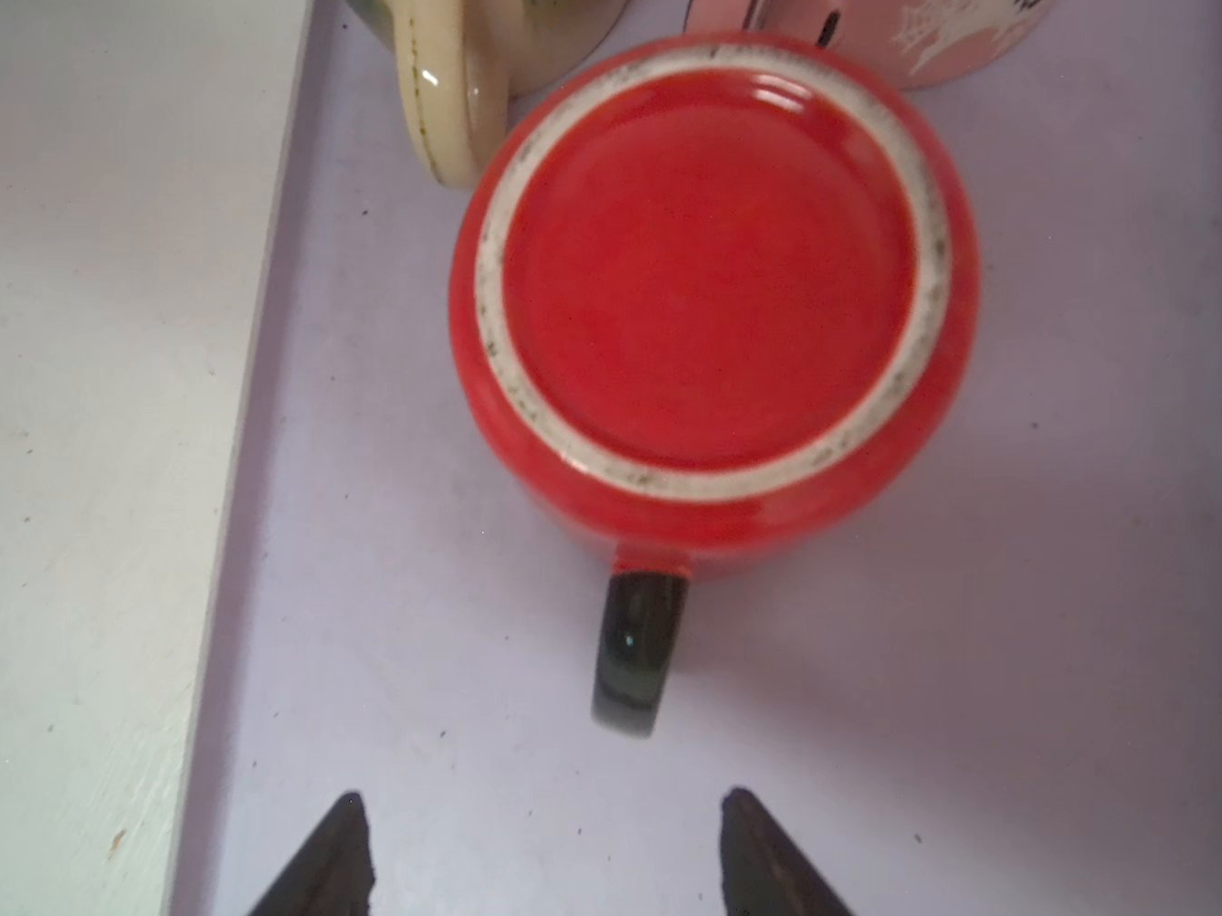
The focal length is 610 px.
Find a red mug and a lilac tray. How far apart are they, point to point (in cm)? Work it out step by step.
Red mug: at (717, 274), depth ≈ 9.7 cm
Lilac tray: at (1003, 689), depth ≈ 14.8 cm
Gap across the image ≈ 11.5 cm
Depth gap = 14.8 − 9.7 = 5.1 cm
Straight-line distance = √(gap across the image² + depth gap²) = √(11.5² + 5.1²) = 12.6 cm
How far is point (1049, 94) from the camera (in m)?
0.17
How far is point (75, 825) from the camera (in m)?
0.20
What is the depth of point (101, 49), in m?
0.24
